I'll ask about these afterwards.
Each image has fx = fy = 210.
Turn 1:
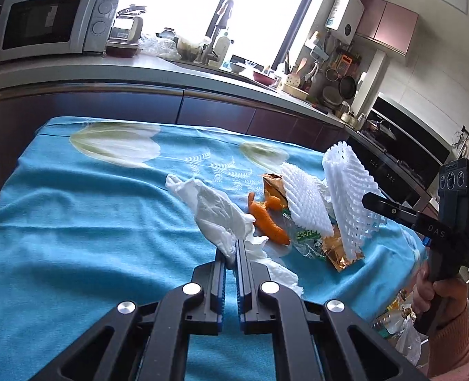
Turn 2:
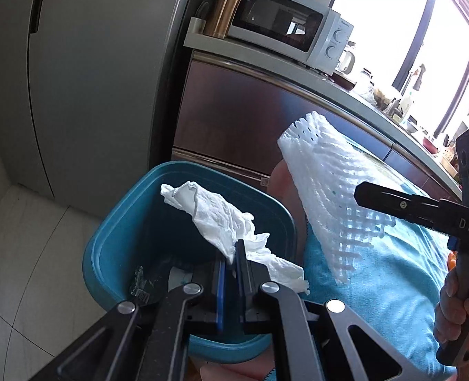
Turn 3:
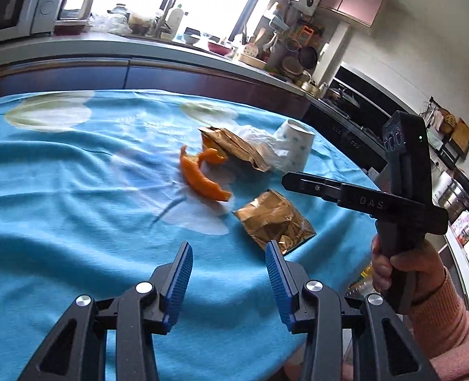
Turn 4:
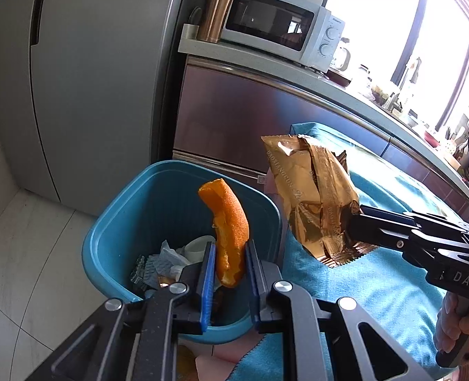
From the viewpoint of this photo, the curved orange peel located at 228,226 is 12.3 centimeters away.
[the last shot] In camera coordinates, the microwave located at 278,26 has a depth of 55.6 centimeters.
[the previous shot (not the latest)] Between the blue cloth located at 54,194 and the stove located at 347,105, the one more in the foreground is the blue cloth.
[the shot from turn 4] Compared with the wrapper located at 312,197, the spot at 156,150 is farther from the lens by 51.4 centimeters.
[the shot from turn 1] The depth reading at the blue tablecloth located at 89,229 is 16.6 centimeters.
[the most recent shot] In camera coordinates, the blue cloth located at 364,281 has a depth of 15.9 centimeters.
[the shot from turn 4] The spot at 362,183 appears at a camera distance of 28.3 centimeters.
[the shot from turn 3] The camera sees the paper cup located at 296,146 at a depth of 32.6 centimeters.
